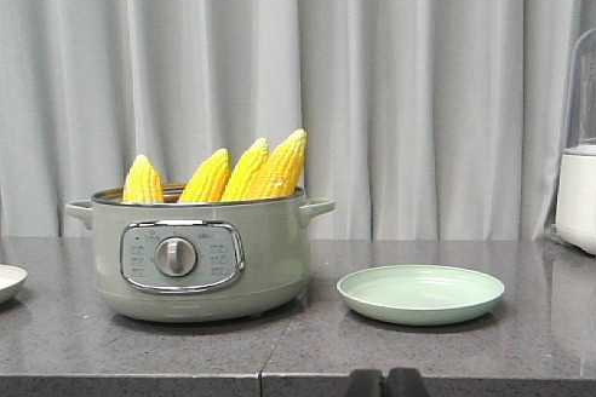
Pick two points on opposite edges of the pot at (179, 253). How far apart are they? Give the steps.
Physical span ~ 23.2 cm
Edge pixels: (95, 253), (309, 253)
Span in the image = 309 - 95 = 214 px
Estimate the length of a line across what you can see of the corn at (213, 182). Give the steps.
Physical span ~ 4.3 cm
Edge pixels: (196, 171), (224, 189)
Span in the image = sqrt((224 - 196)**2 + (189 - 171)**2) = 33 px
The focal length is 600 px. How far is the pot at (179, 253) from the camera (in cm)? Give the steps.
Depth = focal length * physical span / span in the image = 600 * 23.2 / 214 = 65.0 cm
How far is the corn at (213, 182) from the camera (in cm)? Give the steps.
Depth = focal length * physical span / span in the image = 600 * 4.3 / 33 = 78.2 cm
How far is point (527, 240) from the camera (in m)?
1.162
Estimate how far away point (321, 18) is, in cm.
108.5
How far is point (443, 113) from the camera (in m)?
1.114
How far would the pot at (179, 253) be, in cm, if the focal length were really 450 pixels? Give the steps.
Depth = focal length * physical span / span in the image = 450 * 23.2 / 214 = 48.8 cm
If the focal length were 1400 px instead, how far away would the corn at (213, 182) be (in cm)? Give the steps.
Depth = focal length * physical span / span in the image = 1400 * 4.3 / 33 = 182.4 cm
